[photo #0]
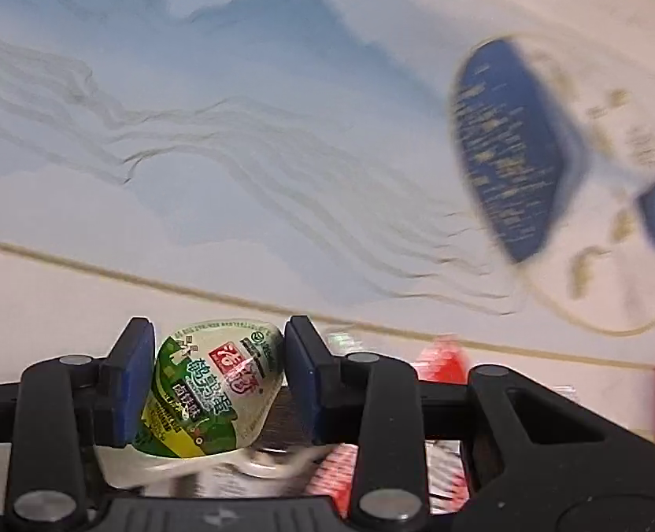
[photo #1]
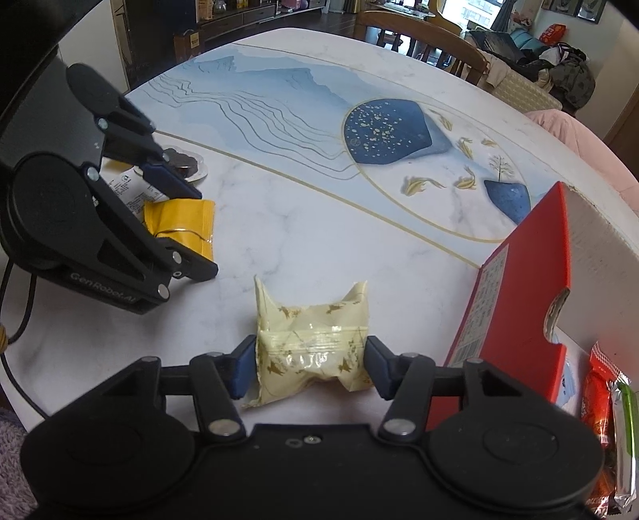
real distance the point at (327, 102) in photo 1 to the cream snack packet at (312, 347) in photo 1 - 31cm
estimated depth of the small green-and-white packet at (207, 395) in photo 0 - 13cm
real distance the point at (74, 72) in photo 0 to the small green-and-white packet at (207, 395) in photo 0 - 23cm
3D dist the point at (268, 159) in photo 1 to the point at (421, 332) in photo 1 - 20cm
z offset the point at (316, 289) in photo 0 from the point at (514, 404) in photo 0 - 20cm
